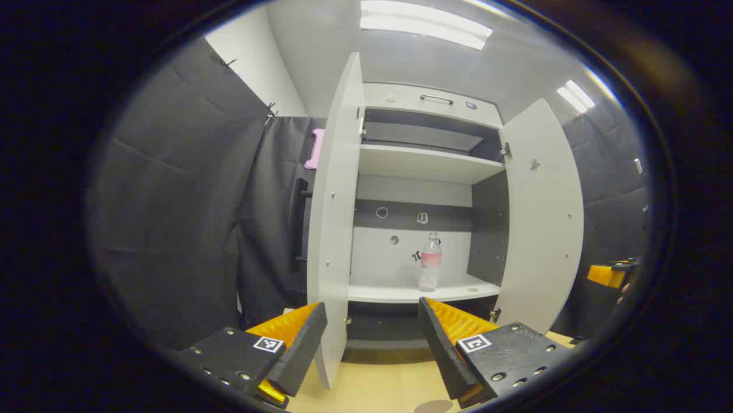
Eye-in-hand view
the spot at pixel column 377, row 280 camera depth ... 68.1 cm
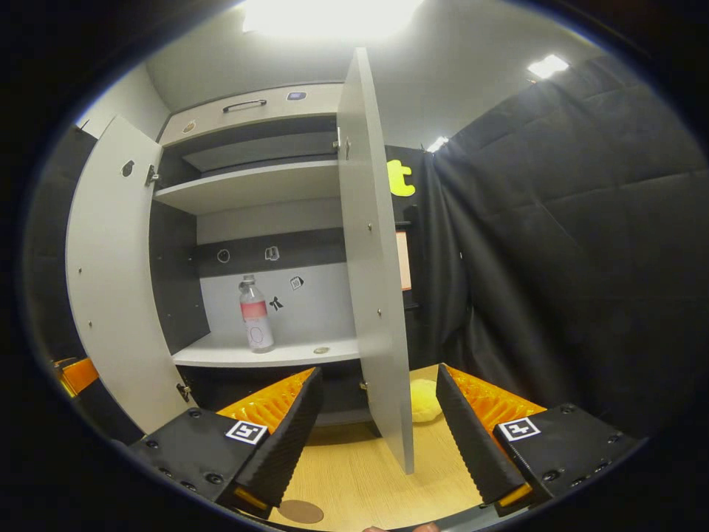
the open door at column 377, row 258 camera depth ... 22.1 cm
